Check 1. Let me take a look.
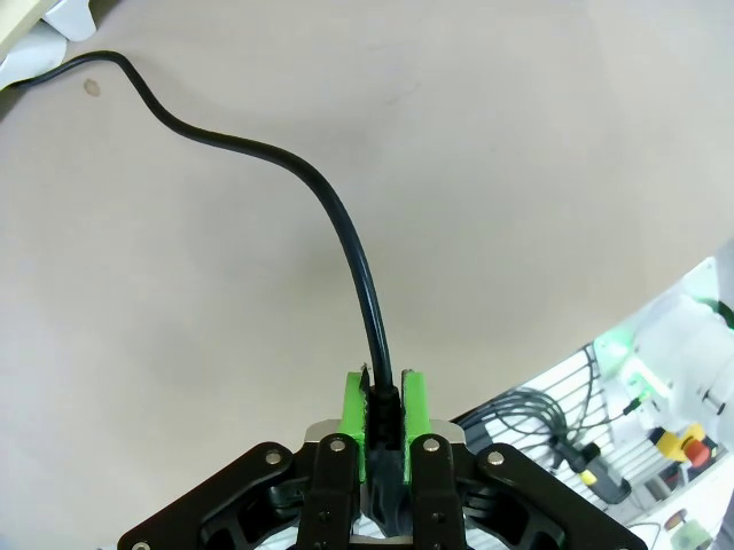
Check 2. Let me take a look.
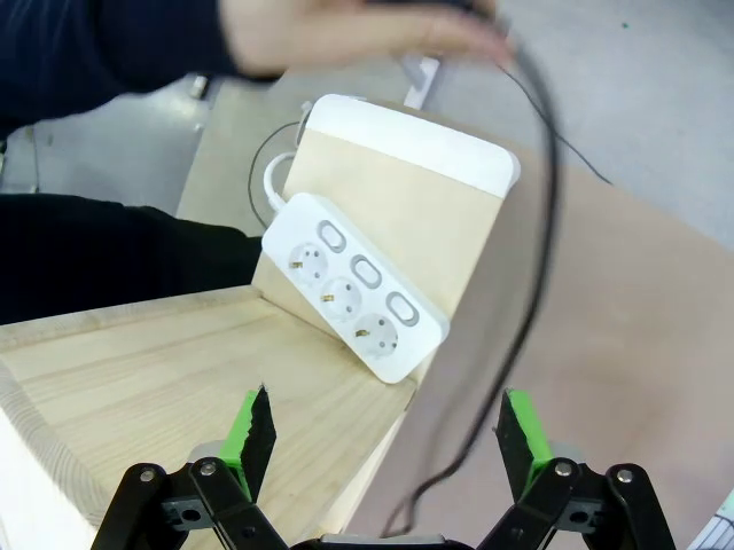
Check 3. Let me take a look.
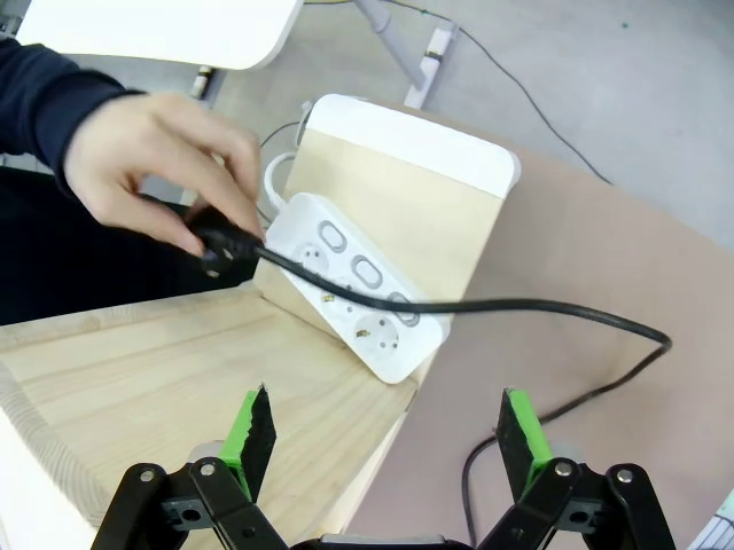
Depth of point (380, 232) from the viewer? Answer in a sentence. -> It's roughly 371 mm from the lens.
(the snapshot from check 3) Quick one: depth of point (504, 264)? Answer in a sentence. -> I'd estimate 384 mm.
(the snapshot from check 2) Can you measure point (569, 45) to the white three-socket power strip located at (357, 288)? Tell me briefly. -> Straight line: 1282 mm.
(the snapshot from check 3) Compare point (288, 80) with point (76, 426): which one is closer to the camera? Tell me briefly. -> Should be point (76, 426).
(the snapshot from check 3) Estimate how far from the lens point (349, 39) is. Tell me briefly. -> Approximately 1419 mm.
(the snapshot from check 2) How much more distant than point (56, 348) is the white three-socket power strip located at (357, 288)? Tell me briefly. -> Close to 156 mm.
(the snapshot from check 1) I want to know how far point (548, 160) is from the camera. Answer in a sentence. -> It's 259 mm away.
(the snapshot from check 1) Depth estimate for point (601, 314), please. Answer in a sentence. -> The camera is 303 mm from point (601, 314).
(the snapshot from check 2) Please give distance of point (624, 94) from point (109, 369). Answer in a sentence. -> It's about 1443 mm.
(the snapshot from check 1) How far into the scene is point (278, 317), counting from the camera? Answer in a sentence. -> I'd estimate 283 mm.
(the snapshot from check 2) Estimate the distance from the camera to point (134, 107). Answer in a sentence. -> It's about 1863 mm away.
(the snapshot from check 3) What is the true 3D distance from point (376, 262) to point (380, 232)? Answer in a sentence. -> It comes to 47 mm.
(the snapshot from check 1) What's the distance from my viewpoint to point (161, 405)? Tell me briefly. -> Around 301 mm.
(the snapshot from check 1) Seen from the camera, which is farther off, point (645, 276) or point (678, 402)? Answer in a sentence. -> Point (678, 402) sits farther back.
